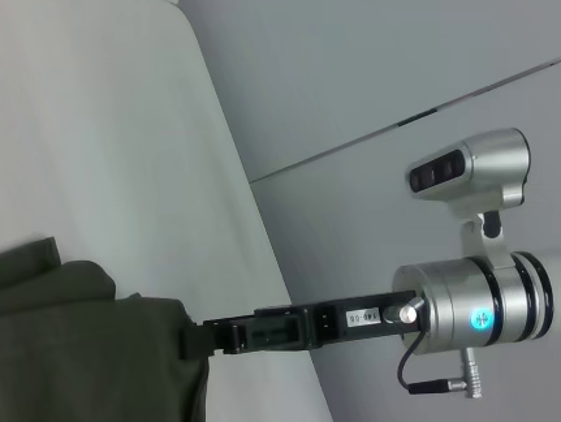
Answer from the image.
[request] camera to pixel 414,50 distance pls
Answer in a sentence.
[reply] Pixel 414,50 has a depth from the camera of 79.2 cm.
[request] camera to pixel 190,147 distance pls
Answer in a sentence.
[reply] Pixel 190,147 has a depth from the camera of 70.0 cm.
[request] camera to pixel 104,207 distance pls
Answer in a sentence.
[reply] Pixel 104,207 has a depth from the camera of 51.3 cm.
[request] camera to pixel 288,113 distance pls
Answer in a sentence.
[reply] Pixel 288,113 has a depth from the camera of 83.2 cm.
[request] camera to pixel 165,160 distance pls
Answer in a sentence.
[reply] Pixel 165,160 has a depth from the camera of 63.6 cm.
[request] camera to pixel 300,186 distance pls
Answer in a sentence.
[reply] Pixel 300,186 has a depth from the camera of 83.7 cm.
